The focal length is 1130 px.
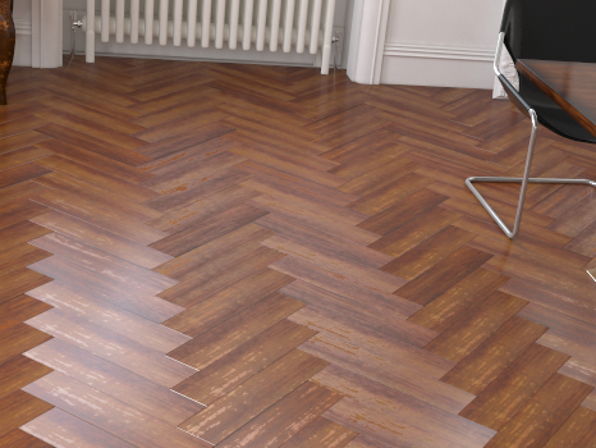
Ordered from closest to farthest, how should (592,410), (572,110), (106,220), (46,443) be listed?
(46,443) → (592,410) → (572,110) → (106,220)

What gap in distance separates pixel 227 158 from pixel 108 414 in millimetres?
2039

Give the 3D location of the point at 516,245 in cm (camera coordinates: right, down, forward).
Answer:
(87, 8, 445)

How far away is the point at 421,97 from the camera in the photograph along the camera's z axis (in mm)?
6121

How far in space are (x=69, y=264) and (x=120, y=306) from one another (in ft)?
1.12

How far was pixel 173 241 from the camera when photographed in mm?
4190

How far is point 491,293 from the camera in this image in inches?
159

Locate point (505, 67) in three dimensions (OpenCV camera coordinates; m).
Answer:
(1.14, -0.86, 6.17)

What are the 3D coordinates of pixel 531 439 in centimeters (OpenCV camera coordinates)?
(67, 62, 319)

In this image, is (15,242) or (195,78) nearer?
(15,242)

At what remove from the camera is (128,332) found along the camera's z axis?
3.56 metres

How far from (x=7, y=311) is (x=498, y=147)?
8.97 feet

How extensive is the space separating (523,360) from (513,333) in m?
0.18

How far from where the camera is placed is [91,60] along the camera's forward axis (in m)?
6.07

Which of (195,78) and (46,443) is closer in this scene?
(46,443)

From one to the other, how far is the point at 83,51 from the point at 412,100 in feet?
5.88

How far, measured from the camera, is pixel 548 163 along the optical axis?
5.37 m

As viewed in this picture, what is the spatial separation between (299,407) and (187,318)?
1.96 feet

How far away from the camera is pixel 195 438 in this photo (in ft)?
10.1

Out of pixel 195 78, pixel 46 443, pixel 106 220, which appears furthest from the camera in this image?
pixel 195 78

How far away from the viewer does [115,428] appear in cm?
309

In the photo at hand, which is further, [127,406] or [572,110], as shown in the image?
[572,110]

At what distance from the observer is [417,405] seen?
3316 millimetres
